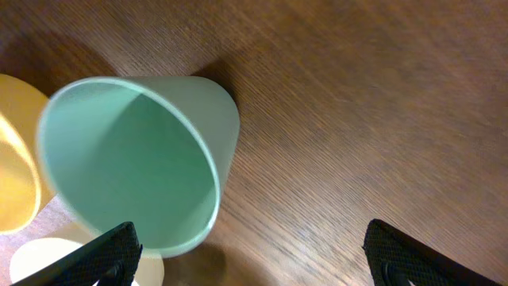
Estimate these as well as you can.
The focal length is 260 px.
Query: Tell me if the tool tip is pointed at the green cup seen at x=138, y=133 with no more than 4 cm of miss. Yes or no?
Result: No.
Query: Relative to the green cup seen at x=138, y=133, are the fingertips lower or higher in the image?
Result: In the image, the fingertips appear lower than the green cup seen at x=138, y=133.
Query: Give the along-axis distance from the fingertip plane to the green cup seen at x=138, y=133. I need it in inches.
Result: 2.8 in more.
